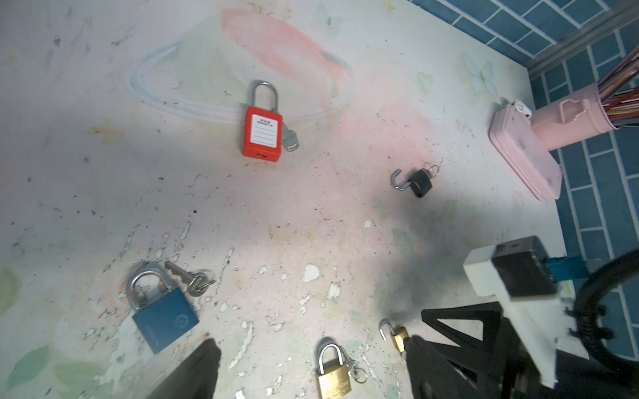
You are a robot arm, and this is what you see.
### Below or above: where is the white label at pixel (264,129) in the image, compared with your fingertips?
above

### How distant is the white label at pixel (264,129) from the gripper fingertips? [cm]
21

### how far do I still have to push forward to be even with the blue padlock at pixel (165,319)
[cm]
7

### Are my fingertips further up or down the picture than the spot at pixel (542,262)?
down

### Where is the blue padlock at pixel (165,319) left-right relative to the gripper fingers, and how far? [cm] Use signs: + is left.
12

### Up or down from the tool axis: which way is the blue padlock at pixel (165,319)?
down

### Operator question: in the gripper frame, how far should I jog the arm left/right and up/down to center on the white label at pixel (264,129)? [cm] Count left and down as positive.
(5, -6)

